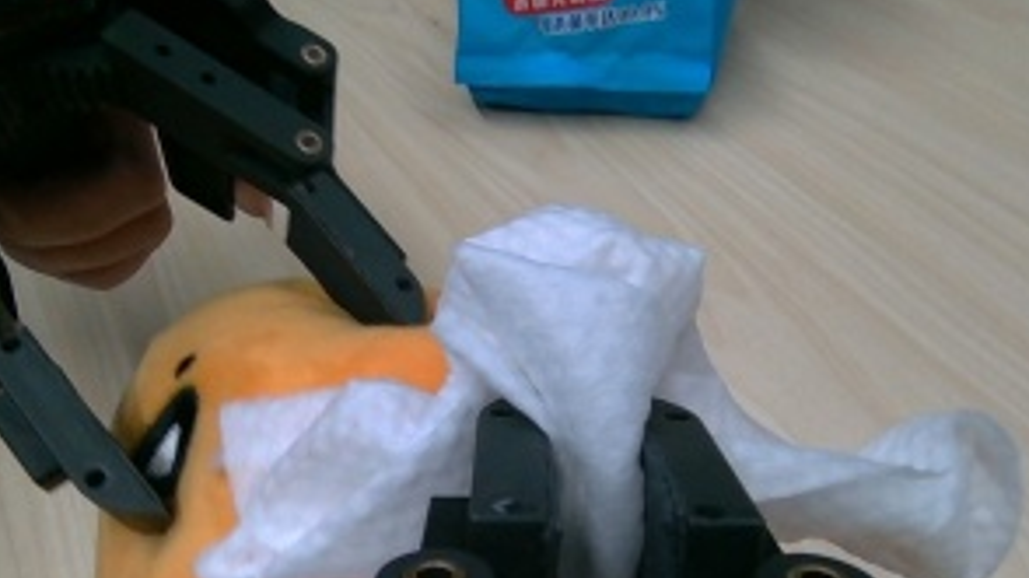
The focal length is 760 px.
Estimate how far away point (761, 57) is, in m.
0.365
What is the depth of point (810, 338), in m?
0.252
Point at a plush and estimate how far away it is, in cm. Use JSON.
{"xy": [267, 341], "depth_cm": 13.6}
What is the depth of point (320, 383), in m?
0.126
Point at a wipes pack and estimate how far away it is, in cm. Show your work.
Location: (572, 43)
Endpoints: (460, 49), (719, 49)
Apparent span = 719 − 460 = 259 px
Real span ≈ 10.8 cm
Distance from the camera = focal length × real span / apparent span = 760 × 10.8 / 259 = 31.7 cm
